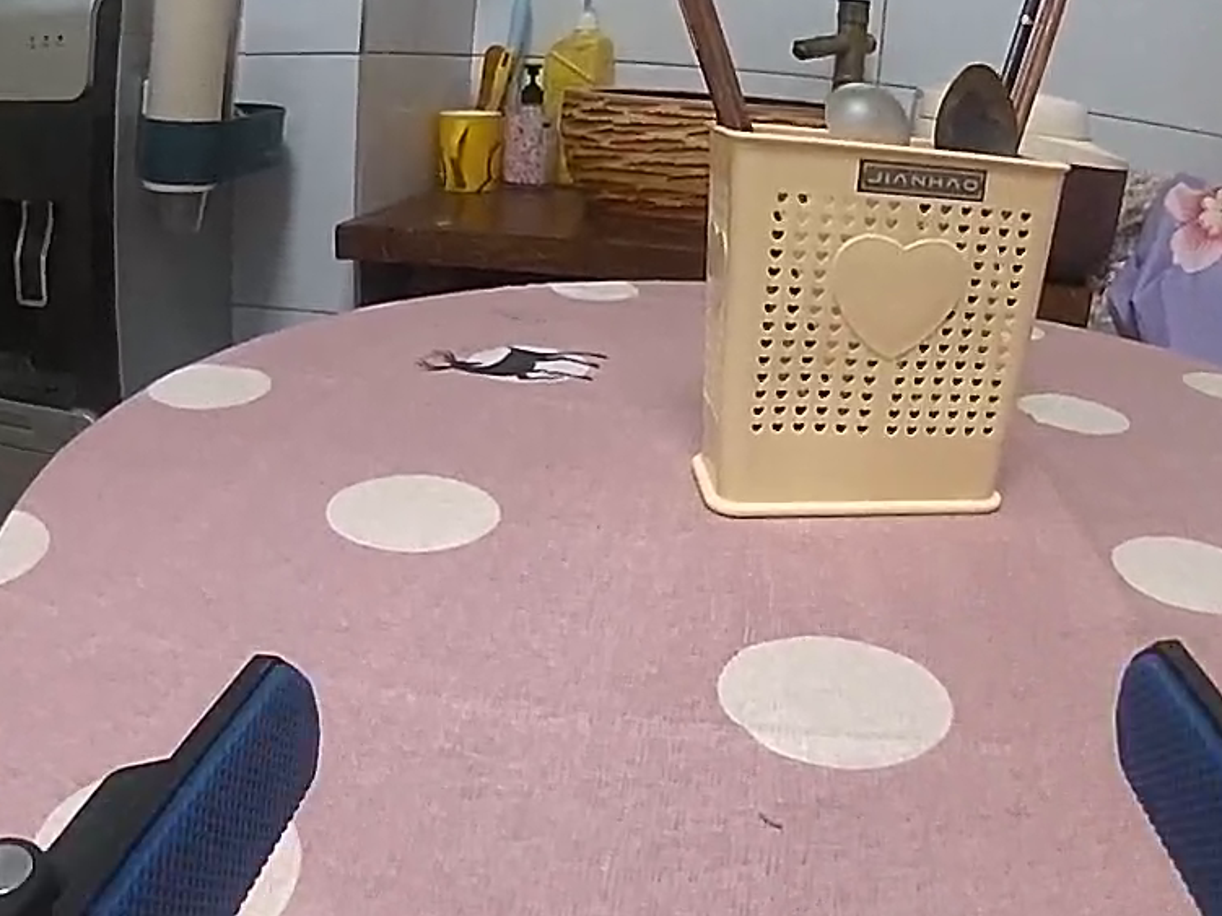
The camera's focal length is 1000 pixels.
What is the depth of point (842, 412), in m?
0.41
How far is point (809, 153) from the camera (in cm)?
36.5
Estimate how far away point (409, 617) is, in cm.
31.3
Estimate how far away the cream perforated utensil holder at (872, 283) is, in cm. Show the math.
True size ≈ 13.5 cm
Edges: (707, 320), (1027, 336)
Apparent size = sqrt((1027 - 707)^2 + (336 - 320)^2) = 320 px
Distance from the camera = focal length * true size / apparent size = 1000 * 13.5 / 320 = 42.2 cm
